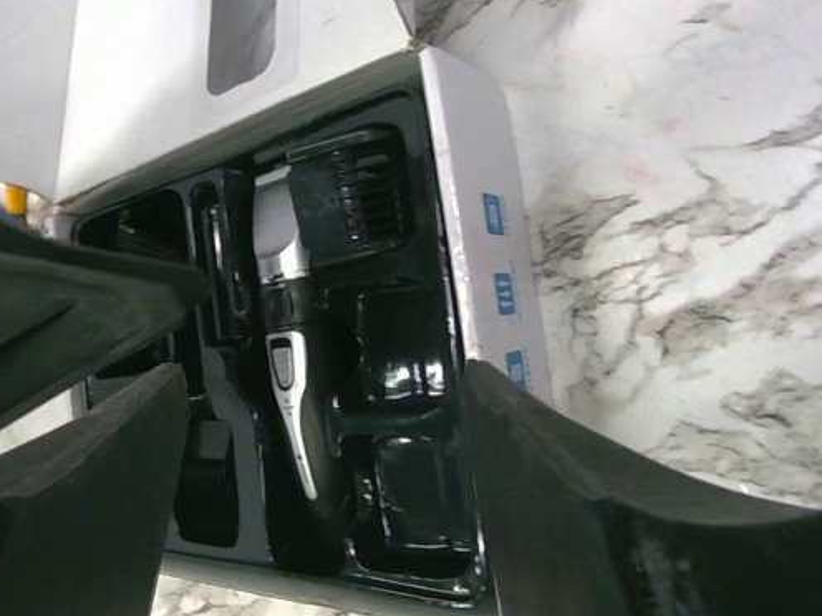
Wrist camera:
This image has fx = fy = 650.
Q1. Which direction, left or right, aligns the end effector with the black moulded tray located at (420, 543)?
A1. right

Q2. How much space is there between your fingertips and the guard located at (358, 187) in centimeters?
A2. 12.6

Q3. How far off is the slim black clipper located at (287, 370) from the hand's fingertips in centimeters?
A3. 13.9

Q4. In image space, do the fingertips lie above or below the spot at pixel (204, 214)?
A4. below

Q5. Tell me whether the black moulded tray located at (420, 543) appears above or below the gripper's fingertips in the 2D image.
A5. below

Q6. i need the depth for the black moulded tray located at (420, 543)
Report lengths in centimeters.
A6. 24.9

